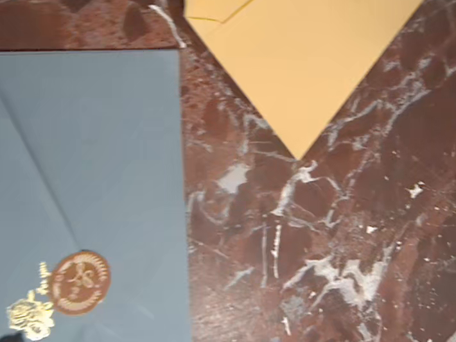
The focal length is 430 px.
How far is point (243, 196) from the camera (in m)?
0.26
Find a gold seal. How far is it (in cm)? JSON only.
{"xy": [81, 275], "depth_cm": 21.7}
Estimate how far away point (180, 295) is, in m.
0.24
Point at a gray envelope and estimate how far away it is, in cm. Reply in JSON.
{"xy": [60, 128], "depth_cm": 20.9}
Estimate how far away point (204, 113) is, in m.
0.25
